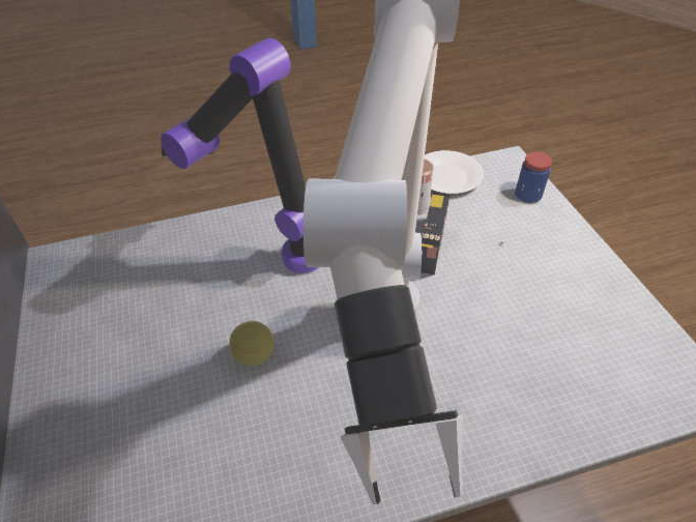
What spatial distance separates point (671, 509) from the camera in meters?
1.52

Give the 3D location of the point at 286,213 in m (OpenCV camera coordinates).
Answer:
(-0.122, -0.093, 1.112)

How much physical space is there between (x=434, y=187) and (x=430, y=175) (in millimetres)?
123

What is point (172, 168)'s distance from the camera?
2546 millimetres

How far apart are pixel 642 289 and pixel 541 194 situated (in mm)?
312

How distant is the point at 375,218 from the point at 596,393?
27.90 inches

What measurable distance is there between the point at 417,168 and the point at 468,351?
1.328 feet

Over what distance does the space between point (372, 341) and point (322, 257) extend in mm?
92

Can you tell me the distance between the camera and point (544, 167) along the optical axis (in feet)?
4.23

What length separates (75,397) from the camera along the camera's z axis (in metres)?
1.01

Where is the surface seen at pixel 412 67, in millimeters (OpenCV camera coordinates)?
(69, -207, 606)

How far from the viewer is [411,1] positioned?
2.098 ft

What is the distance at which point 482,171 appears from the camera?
1423 mm

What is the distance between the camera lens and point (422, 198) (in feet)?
4.29

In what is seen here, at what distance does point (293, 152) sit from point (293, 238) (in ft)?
0.61

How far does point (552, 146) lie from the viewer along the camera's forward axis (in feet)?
8.62

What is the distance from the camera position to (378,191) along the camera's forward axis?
0.53m

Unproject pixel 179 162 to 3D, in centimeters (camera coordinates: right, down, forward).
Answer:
(-30.0, -17.7, 99.6)
